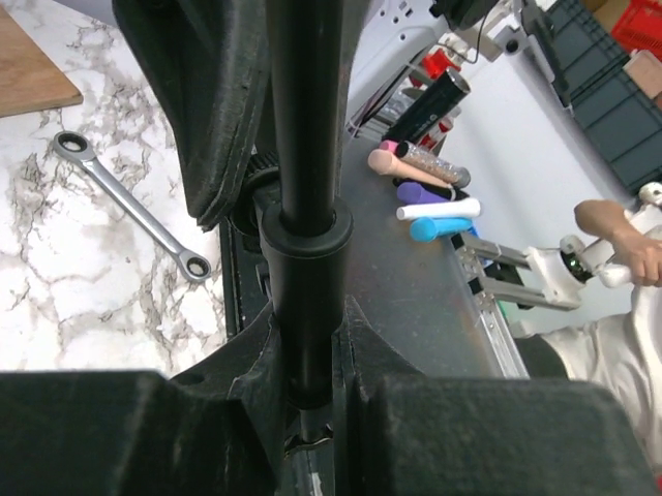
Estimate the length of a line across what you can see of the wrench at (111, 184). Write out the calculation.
True size ≈ 23.3 cm
Opposite edges: (58, 133), (207, 277)
Size in the image = sqrt((207 - 58)^2 + (277 - 133)^2) = 207 px
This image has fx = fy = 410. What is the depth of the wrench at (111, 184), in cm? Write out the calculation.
Depth = focal length * true size / size in the image = 410 * 23.3 / 207 = 46.1 cm
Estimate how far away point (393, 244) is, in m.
0.748
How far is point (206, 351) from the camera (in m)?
0.432
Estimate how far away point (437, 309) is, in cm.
72.1
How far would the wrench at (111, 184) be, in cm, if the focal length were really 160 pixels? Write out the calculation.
Depth = focal length * true size / size in the image = 160 * 23.3 / 207 = 18.0 cm
